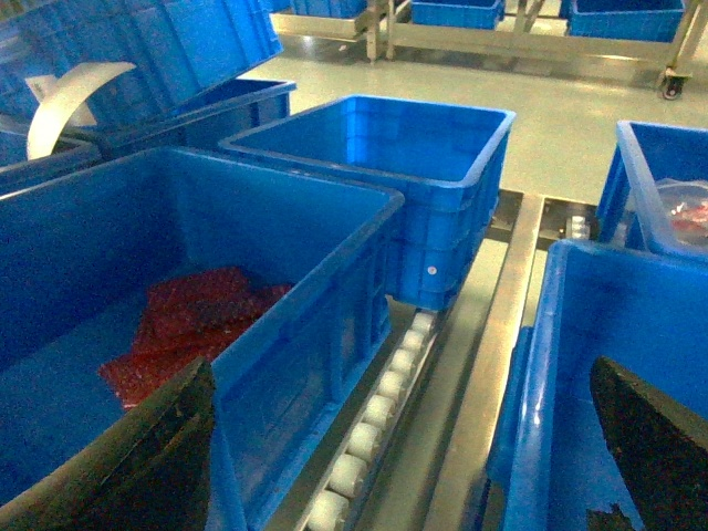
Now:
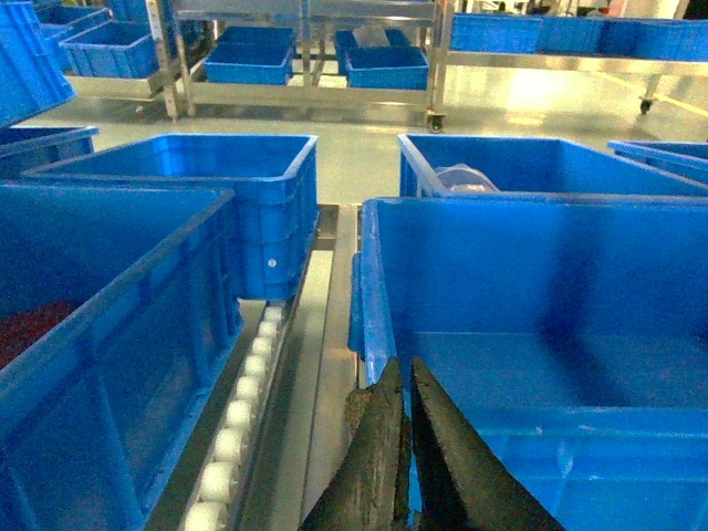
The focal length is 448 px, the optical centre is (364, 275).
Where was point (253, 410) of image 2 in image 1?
[378, 438]
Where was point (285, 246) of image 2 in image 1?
[451, 254]
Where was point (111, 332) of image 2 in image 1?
[241, 381]
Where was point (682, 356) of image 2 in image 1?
out of view
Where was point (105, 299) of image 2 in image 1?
[239, 351]
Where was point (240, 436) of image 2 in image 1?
[358, 468]
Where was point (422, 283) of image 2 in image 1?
[604, 346]
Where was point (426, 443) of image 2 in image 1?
on the gripper
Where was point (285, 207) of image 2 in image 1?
[459, 214]
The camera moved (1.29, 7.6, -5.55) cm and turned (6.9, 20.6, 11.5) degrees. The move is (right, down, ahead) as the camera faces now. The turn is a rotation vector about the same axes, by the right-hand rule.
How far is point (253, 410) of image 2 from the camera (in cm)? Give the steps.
Same point in image 1: (378, 438)
Lens distortion: small
With the camera's turn undone = (378, 438) rotated by (-6.9, -20.6, -11.5) degrees = (251, 521)
Disparity in y = 521 - 410 = 111 px
Pixels from centre = 521 - 275 = 246 px
Depth = (focal length × move down - pixels from centre × move ahead) / disparity = (448 × 7.6 - 246 × (-5.55)) / 111 = (3404.8 - (-1365.3)) / 111 = 4770.1 / 111 = 43.0 cm
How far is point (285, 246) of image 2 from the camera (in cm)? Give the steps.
Same point in image 1: (451, 254)
Lens distortion: small
With the camera's turn undone = (451, 254) rotated by (-6.9, -20.6, -11.5) degrees = (289, 308)
Disparity in y = 308 - 246 = 62 px
Pixels from centre = 308 - 275 = 33 px
Depth = (focal length × move down - pixels from centre × move ahead) / disparity = (448 × 7.6 - 33 × (-5.55)) / 62 = (3404.8 - (-183.15)) / 62 = 3587.95 / 62 = 57.9 cm
